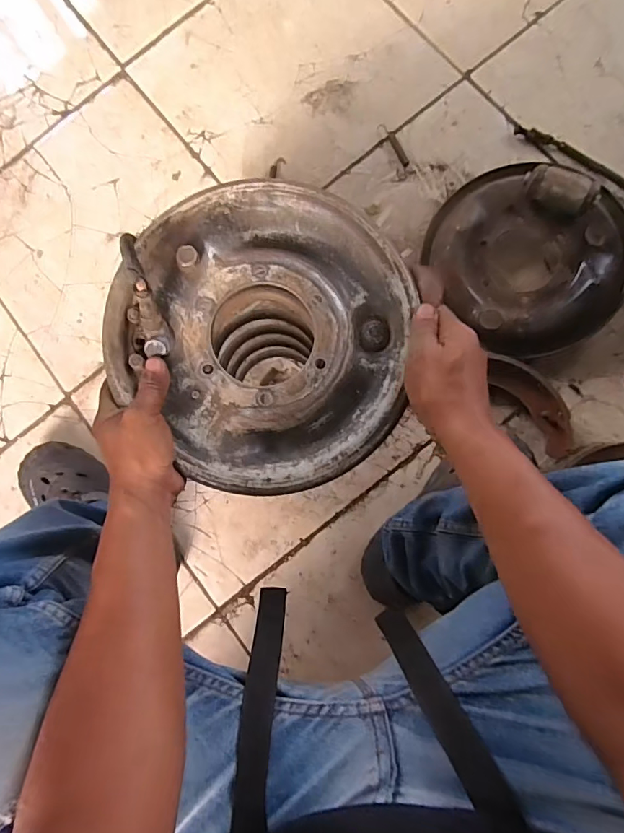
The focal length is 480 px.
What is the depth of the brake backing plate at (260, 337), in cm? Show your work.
Edges: (102, 333), (408, 333)
True span ≈ 26.8 cm
Apparent span = 408 − 102 = 306 px
Distance from the camera = focal length × true span ÷ apparent span = 480 × 26.8 ÷ 306 = 42.0 cm
